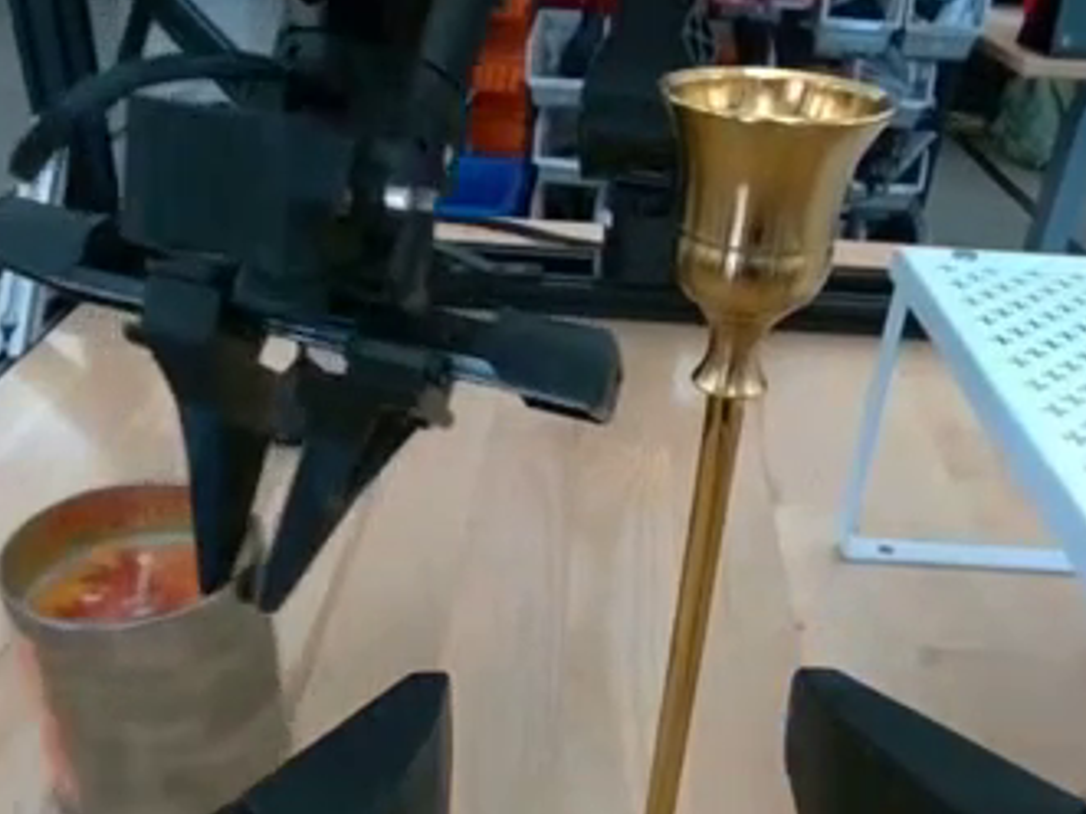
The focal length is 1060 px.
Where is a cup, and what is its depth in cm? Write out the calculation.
Position in the image: (152, 654)
Edges: (40, 691), (271, 628)
Span in pixels = sqrt((271 - 40)**2 + (691 - 628)**2) = 239 px
Physical span ~ 6.6 cm
Distance from the camera = focal length * physical span / span in pixels = 1060 * 6.6 / 239 = 29.3 cm
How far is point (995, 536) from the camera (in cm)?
48.7
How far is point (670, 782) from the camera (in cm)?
21.7
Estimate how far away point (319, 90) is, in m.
0.279
